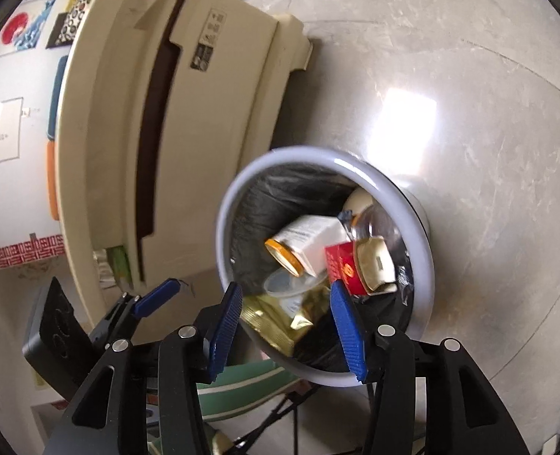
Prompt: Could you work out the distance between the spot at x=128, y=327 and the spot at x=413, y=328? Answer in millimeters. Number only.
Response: 252

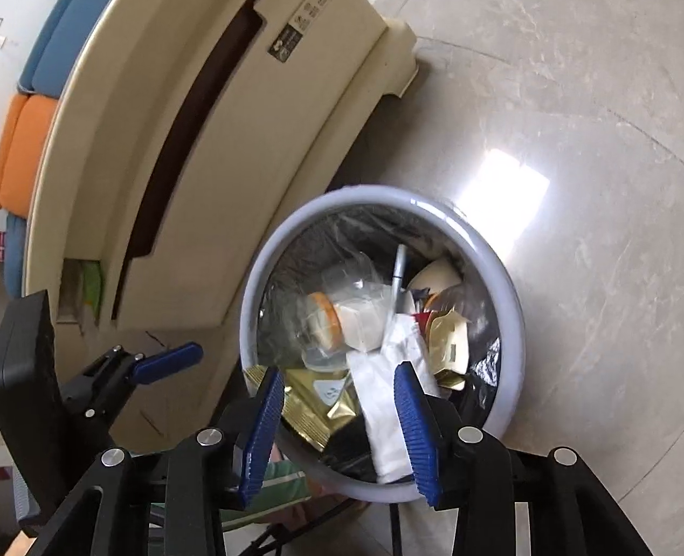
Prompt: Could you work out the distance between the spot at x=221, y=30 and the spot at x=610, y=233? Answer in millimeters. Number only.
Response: 512

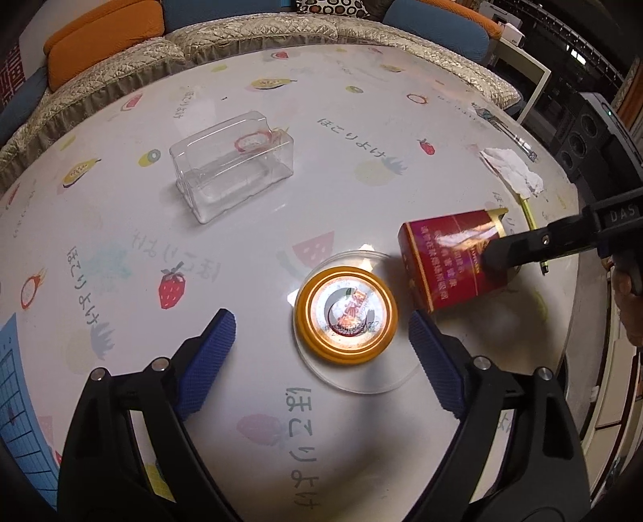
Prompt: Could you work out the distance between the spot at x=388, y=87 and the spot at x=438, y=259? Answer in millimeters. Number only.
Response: 345

